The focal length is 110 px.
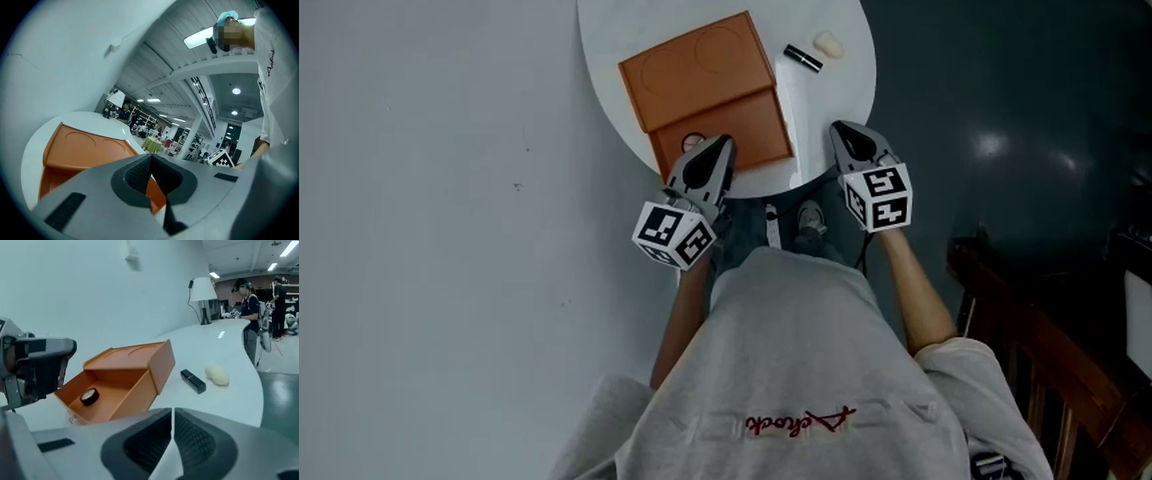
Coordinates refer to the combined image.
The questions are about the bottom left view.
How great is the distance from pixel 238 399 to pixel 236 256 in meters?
4.73

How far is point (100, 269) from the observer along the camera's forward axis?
0.47 meters

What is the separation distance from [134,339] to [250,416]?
0.64 meters

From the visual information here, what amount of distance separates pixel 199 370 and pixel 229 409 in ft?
0.46

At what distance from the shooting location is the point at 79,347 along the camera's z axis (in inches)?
18.53

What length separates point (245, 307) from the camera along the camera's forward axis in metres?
1.12

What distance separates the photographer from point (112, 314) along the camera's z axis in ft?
1.83

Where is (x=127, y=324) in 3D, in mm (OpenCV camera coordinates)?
(-130, -201, 624)

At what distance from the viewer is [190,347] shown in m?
0.43

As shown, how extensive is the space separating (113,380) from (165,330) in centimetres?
65.8

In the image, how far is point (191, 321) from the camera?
3.756 feet

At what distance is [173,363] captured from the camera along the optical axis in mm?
329

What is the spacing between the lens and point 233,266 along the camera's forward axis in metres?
2.56

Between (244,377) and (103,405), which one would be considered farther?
(103,405)

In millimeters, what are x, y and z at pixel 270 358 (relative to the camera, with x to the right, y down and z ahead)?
(2339, 8, 1376)

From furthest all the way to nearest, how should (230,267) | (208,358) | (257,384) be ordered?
(230,267), (208,358), (257,384)

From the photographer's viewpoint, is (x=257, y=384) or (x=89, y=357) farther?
(x=89, y=357)
